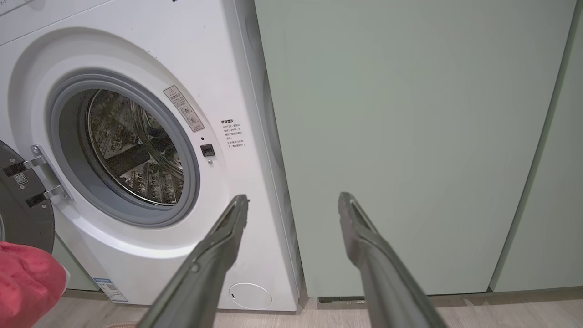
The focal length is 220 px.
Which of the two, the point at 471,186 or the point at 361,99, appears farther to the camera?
the point at 471,186

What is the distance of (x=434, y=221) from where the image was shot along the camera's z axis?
0.407m

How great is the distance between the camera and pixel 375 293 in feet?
0.217

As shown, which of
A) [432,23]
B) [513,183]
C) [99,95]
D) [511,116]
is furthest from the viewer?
[99,95]

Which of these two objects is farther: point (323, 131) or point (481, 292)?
point (481, 292)

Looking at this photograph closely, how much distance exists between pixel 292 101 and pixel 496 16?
0.287 m

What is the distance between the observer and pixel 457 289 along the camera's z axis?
1.570 feet

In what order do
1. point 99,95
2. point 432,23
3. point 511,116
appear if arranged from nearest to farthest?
point 432,23, point 511,116, point 99,95

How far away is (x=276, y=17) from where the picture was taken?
292 millimetres

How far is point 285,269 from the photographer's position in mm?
496

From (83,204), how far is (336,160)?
1.948 feet

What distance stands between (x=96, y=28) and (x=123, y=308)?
79.3cm

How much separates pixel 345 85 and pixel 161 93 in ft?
0.984

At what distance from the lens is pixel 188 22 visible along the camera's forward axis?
0.985ft

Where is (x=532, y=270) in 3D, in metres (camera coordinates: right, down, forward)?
(0.506, 0.219, 0.436)

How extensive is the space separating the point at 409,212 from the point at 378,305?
0.392m

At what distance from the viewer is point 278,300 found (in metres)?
0.550

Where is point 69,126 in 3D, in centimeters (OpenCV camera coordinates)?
(-46.4, -8.3, 44.8)

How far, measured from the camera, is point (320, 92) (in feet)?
1.076

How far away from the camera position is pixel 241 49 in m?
0.317

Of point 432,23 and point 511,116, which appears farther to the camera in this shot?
point 511,116

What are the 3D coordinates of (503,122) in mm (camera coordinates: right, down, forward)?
(322, -65, 322)

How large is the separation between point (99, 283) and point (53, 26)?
26.36 inches
